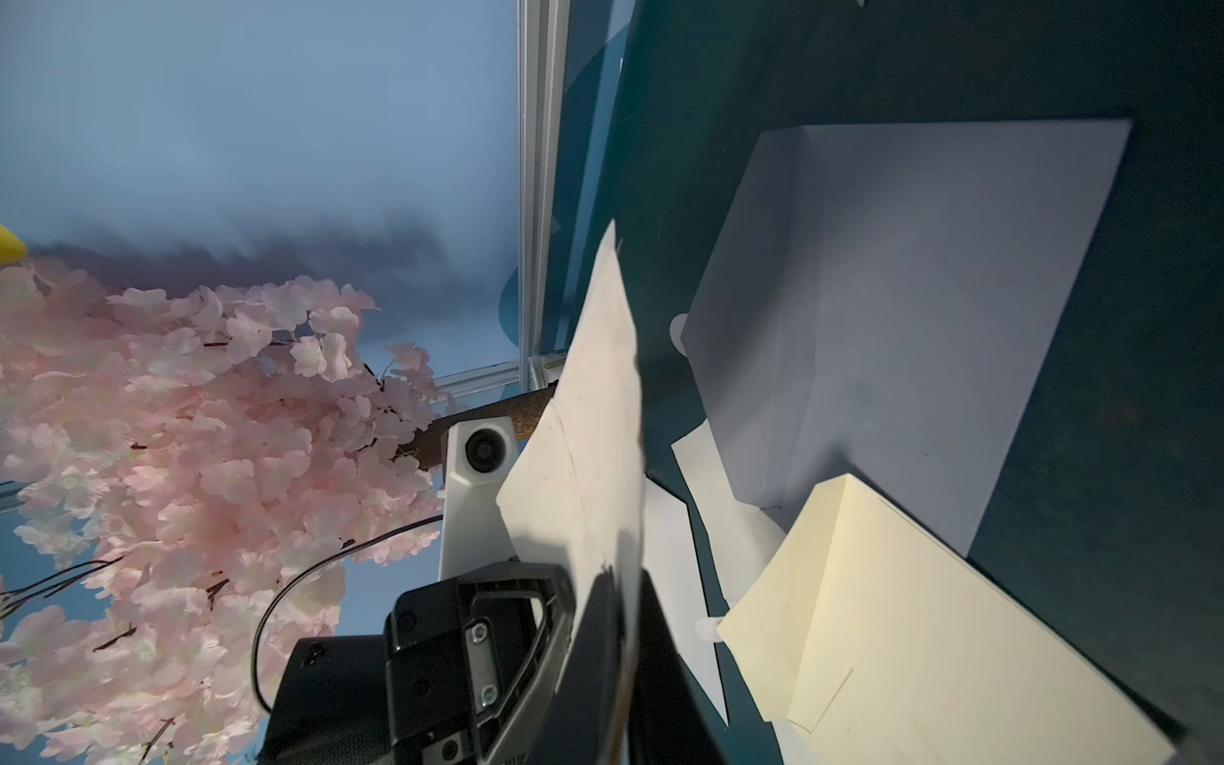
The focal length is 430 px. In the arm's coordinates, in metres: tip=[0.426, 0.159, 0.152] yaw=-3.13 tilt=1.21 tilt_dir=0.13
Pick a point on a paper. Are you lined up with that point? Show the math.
Paper: pixel (920, 670)
Going straight down, the gripper lands at: (1039, 437)
Gap right in the picture ~ 0.011 m (as if seen from straight overhead; perspective puts the point's pixel left of the landing spot)
Gap up in the picture ~ -0.125 m
Picture right, in the arm's axes = (cos(yaw), sin(yaw)) = (cos(-3.13), sin(-3.13)) = (-1.000, -0.012)
Picture up, in the arm's axes = (-sin(yaw), cos(yaw)) = (0.012, -1.000)
Move = gap right * picture right + gap up * picture up = 0.011 * (-1.000, -0.012) + (-0.125) * (0.012, -1.000) = (-0.012, 0.125) m
Target = tip + move = (0.426, 0.159) + (-0.012, 0.125) = (0.414, 0.284) m
Distance to move = sqrt((-0.012)**2 + 0.125**2) = 0.126 m
Lined up (within 0.02 m)? 0.126 >= 0.02, so no
